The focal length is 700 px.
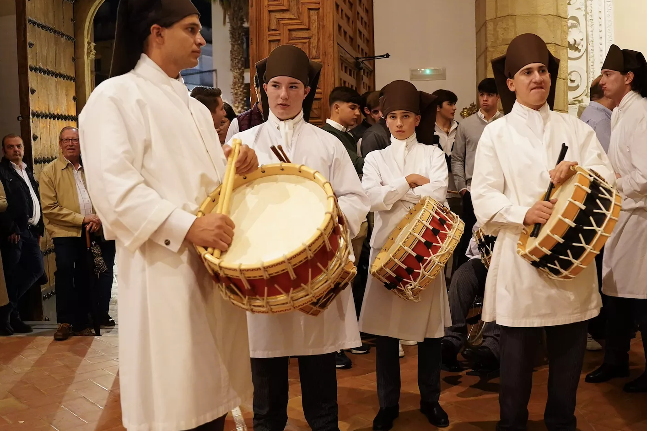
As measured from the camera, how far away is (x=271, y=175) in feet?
8.70

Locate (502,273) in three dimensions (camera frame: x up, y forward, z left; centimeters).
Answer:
(-27, 320, -83)

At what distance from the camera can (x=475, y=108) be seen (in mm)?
7796

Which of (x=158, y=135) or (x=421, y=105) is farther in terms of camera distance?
(x=421, y=105)

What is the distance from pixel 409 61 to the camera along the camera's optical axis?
8445 mm

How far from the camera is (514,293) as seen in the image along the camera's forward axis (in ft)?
10.2

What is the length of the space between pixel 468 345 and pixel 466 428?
1.21 m

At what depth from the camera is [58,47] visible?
9.08 m

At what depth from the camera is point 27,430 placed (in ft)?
13.4

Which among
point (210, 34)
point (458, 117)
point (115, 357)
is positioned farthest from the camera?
point (210, 34)

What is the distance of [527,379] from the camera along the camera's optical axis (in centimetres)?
320

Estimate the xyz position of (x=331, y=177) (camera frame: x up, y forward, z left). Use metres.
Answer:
(0.20, 3.56, -0.04)

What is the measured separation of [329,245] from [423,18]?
6.65 metres

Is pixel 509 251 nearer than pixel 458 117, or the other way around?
pixel 509 251

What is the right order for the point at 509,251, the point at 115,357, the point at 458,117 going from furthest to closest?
the point at 458,117 > the point at 115,357 > the point at 509,251

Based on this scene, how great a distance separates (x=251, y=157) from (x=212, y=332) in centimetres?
65

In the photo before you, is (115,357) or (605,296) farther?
(115,357)

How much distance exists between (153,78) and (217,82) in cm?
1101

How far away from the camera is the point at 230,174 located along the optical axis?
244 centimetres

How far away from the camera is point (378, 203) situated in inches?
150

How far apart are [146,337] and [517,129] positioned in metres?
1.93

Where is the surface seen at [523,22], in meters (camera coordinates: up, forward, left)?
(2.10, 7.36, -2.17)

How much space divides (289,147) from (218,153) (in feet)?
2.97
